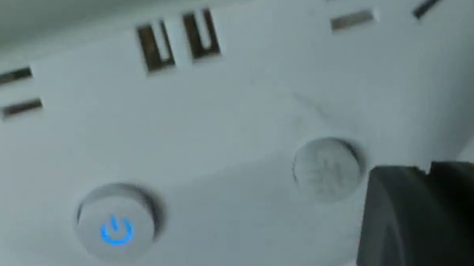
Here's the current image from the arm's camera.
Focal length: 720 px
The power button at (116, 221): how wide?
0.015 m

